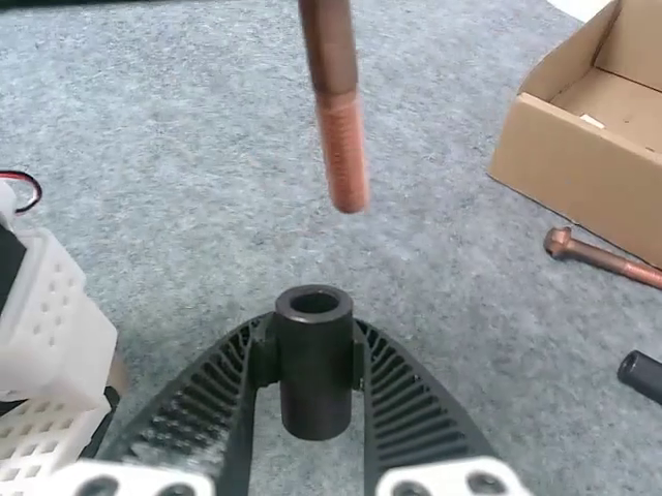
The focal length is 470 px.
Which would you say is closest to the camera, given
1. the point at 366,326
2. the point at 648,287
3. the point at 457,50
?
the point at 366,326

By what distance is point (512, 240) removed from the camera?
11.83 inches

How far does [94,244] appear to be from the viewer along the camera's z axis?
0.941 feet

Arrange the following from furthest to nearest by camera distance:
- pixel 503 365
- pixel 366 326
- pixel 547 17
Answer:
pixel 547 17 > pixel 503 365 > pixel 366 326

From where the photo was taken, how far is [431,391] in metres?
0.097

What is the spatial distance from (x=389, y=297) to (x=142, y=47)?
0.324 m

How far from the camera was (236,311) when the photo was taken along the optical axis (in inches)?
10.46

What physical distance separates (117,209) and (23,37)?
24.7cm

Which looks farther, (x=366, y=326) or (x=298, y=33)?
(x=298, y=33)

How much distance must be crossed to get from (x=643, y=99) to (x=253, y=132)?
318 mm

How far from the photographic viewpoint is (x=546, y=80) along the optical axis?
333 millimetres

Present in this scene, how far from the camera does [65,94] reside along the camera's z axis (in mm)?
373

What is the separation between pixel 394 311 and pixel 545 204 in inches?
5.27

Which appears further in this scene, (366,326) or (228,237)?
(228,237)

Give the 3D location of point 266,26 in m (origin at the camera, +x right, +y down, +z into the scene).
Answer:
(-0.070, -0.209, 0.441)

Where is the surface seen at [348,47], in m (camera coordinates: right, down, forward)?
(0.001, -0.042, 0.097)

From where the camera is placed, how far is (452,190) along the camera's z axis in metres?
0.324

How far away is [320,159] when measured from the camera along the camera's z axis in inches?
13.32

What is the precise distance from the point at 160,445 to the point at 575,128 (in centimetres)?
26.8

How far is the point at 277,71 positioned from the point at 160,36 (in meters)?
0.120

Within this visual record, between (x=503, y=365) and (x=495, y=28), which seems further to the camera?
(x=495, y=28)

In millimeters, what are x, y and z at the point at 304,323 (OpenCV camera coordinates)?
(-9, 18, 111)

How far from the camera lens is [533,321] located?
26.7 centimetres
